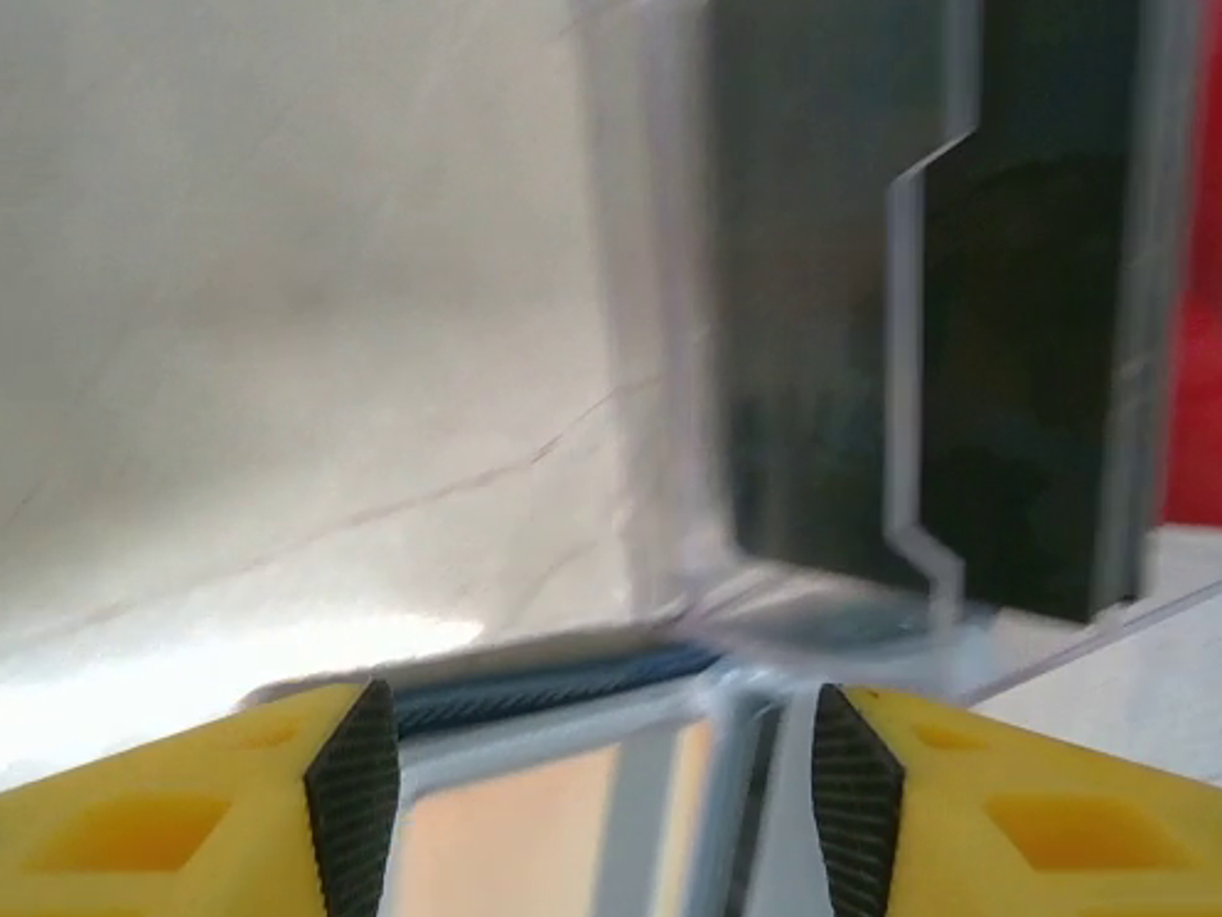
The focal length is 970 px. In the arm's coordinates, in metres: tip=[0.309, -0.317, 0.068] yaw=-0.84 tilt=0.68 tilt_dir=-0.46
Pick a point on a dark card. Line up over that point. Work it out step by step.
Dark card: at (1031, 271)
Going straight down, the gripper lands at: (387, 567)
Gap right in the image ≈ 0.064 m
Gap up in the image ≈ 0.040 m
Image right, in the arm's axes = (cos(yaw), sin(yaw)) = (cos(-0.84), sin(-0.84)) = (0.667, -0.745)
Image up, in the arm's axes = (-sin(yaw), cos(yaw)) = (0.745, 0.667)
Move = gap right × image right + gap up × image up = 0.064 × (0.667, -0.745) + 0.040 × (0.745, 0.667) = (0.072, -0.021) m
Target = tip + move = (0.309, -0.317) + (0.072, -0.021) = (0.381, -0.338) m
Distance to move = √(0.072² + (-0.021)²) = 0.075 m
Lined up before the move (within 0.02 m)? 0.075 ≥ 0.02, so no
